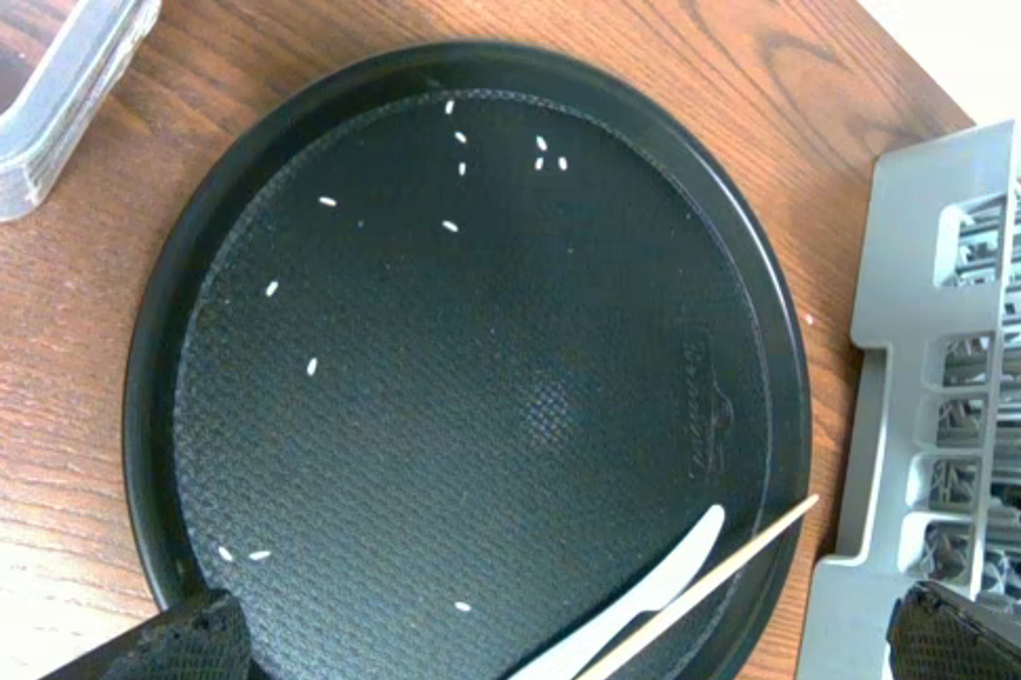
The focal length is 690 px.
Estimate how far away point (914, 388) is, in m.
0.438
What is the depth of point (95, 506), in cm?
24.1
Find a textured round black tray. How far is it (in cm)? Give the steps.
Location: (466, 371)
Opposite edges: (160, 603), (715, 163)
Apparent size = sqrt((715 - 160)**2 + (603 - 163)**2) = 708 px
True size ~ 34.1 cm
Distance from the camera = focal length * true size / apparent size = 690 * 34.1 / 708 = 33.2 cm
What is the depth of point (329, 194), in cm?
29.1
